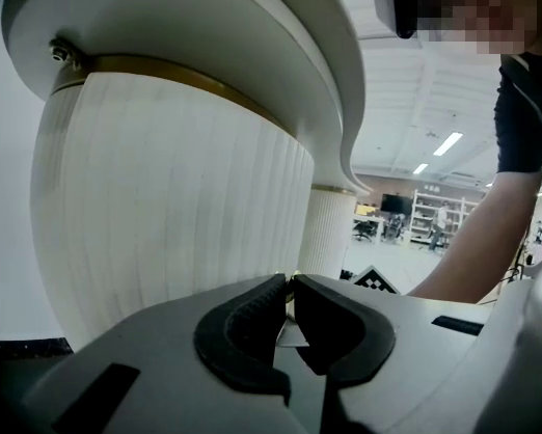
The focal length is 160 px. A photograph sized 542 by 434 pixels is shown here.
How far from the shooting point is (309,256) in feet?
2.408

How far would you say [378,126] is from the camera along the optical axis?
2584mm

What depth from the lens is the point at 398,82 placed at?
4.264ft

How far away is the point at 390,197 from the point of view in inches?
176.32

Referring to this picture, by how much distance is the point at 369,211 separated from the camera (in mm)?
4558

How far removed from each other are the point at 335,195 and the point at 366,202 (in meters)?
5.441

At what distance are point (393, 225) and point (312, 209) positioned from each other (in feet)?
14.906

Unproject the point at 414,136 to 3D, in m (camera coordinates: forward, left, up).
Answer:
(2.379, -3.196, 1.730)

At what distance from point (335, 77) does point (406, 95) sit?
299.6cm

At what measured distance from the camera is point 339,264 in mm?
762

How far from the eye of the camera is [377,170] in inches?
197.14

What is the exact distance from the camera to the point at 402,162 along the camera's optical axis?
3944 mm

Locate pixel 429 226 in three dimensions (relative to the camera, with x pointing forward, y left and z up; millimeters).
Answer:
(3976, -5496, -515)

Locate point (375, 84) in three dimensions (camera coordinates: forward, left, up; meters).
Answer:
(1.523, -1.515, 1.928)

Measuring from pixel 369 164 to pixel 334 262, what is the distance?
6.094 metres

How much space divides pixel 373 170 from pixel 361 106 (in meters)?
6.498

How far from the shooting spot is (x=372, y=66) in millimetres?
1231
